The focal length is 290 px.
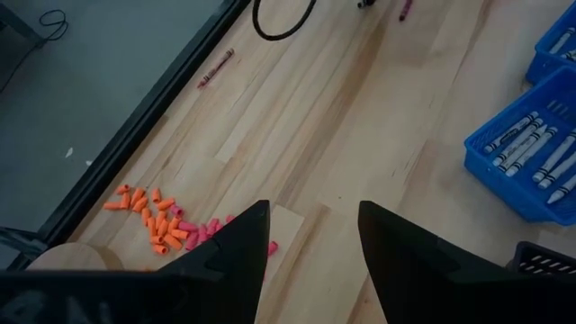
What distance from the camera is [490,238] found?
0.31 m

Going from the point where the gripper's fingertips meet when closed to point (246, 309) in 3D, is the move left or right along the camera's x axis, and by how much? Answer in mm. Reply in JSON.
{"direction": "left", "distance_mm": 21}

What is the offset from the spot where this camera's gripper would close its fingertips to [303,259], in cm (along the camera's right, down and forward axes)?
(0.6, 9.3, 23.2)

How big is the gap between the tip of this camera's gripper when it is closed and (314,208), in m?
0.26

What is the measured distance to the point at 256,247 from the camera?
78 mm

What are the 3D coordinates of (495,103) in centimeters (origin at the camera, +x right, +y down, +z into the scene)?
(26.6, -7.8, 37.3)

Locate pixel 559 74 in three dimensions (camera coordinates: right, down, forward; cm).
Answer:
(29.7, -9.9, 31.8)

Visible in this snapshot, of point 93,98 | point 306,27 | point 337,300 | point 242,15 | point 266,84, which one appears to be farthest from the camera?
point 93,98

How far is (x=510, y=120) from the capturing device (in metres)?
0.34

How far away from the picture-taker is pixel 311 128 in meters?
0.41

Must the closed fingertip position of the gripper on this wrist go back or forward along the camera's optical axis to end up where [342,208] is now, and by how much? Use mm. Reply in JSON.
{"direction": "forward", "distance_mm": 248}

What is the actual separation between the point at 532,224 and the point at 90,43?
2.57 meters

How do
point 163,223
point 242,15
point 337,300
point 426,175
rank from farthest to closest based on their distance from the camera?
point 242,15
point 163,223
point 426,175
point 337,300

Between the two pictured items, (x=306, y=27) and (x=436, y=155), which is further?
(x=306, y=27)

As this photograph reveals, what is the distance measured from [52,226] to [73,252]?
3.11 inches

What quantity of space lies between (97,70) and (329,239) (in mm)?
2159

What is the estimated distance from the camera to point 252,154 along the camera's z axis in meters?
0.41

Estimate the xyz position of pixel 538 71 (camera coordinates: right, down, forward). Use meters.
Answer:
(0.300, -0.112, 0.348)

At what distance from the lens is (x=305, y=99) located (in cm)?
43.6

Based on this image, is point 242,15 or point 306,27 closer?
point 306,27

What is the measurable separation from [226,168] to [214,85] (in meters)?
0.16

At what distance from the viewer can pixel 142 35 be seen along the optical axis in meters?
1.96

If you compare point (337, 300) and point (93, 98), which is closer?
point (337, 300)

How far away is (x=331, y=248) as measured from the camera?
1.119 ft

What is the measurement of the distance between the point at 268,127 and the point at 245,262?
0.37 metres

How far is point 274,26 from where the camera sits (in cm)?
51.5

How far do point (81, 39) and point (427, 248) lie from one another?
270.0cm
